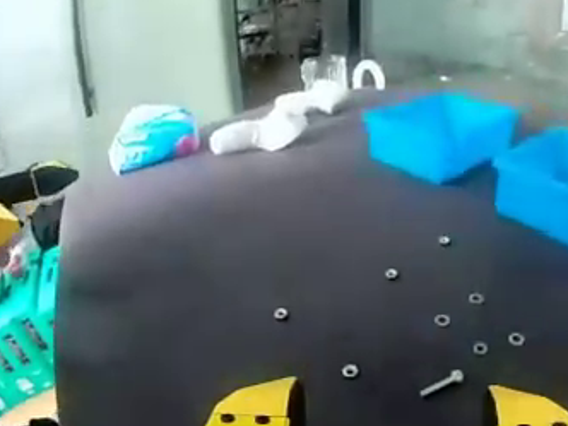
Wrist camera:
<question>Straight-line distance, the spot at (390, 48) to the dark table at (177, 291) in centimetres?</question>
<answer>71.3 cm</answer>
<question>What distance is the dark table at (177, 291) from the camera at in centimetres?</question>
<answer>26.7 cm</answer>
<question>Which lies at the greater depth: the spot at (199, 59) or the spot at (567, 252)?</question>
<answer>The spot at (199, 59)</answer>
